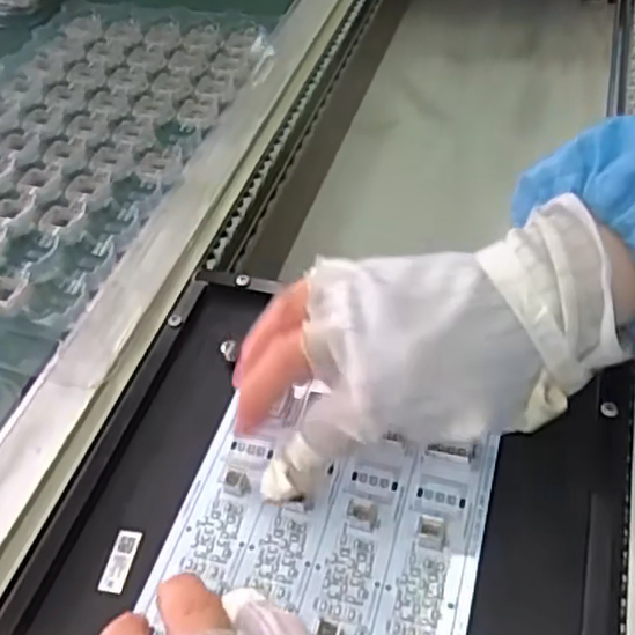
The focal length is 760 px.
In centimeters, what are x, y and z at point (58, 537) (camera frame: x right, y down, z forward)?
(-11.3, 9.3, 35.3)

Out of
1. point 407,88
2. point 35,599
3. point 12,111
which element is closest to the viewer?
point 35,599

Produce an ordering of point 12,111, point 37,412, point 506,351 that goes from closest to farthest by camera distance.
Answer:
point 506,351
point 37,412
point 12,111

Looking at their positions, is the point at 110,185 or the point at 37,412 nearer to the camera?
the point at 37,412

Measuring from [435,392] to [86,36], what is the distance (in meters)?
0.45

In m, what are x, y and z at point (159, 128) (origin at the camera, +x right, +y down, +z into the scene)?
(-0.109, -0.130, 0.509)

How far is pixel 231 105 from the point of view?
0.52 meters

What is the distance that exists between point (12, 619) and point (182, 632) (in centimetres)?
11.4

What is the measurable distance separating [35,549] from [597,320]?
0.26 m

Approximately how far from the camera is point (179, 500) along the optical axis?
14.36 inches

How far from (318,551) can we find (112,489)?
0.330ft

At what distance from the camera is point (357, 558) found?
337mm

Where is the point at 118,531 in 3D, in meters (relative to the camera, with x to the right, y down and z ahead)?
(-0.087, 0.092, 0.356)

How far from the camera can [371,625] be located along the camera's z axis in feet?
1.05

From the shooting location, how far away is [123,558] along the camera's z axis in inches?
13.75

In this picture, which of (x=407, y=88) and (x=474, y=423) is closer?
(x=474, y=423)

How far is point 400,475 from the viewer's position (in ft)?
1.17

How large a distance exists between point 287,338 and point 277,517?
0.277ft

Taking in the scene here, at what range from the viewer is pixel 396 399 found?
297 millimetres

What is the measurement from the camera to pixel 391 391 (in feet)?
0.97

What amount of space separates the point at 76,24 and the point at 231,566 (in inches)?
18.02

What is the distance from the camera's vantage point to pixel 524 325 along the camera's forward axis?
30.3 centimetres

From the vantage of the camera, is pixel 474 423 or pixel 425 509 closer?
pixel 474 423
